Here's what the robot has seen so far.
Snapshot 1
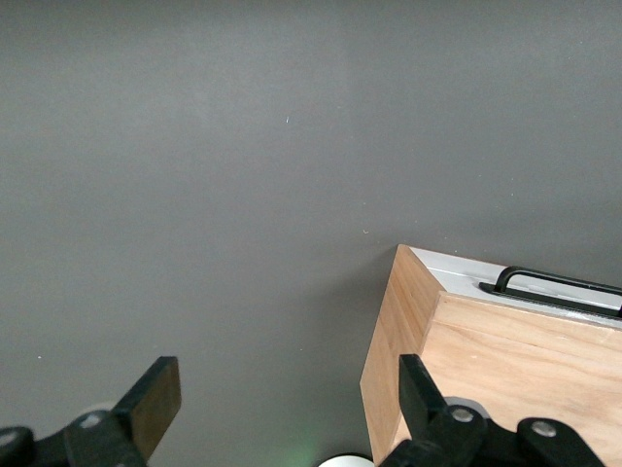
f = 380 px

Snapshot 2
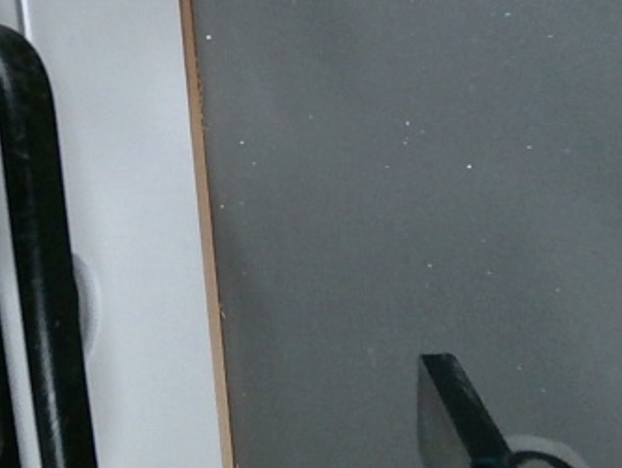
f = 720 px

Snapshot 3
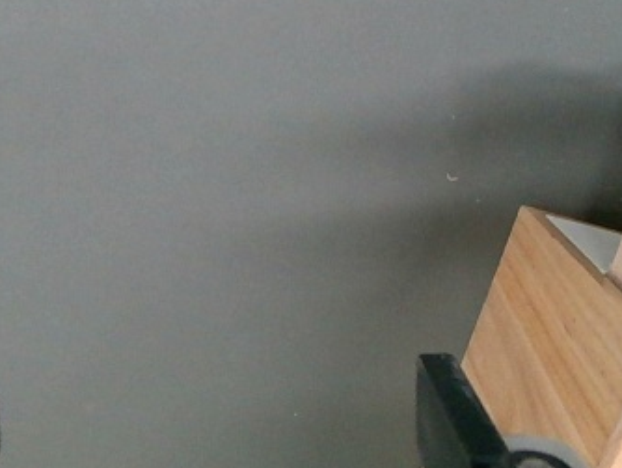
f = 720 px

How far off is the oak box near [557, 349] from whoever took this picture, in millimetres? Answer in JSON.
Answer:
{"value_mm": 417}
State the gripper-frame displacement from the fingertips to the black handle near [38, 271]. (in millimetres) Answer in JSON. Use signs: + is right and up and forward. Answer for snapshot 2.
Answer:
{"right_mm": -37, "up_mm": 32, "forward_mm": -4}
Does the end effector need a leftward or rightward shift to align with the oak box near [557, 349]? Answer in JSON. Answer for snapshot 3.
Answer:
{"value": "right"}
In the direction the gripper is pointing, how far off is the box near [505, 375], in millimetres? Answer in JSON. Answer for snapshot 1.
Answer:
{"value_mm": 233}
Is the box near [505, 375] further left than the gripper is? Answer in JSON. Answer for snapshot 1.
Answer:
{"value": false}
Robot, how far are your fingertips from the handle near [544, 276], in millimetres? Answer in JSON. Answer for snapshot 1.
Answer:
{"value_mm": 380}
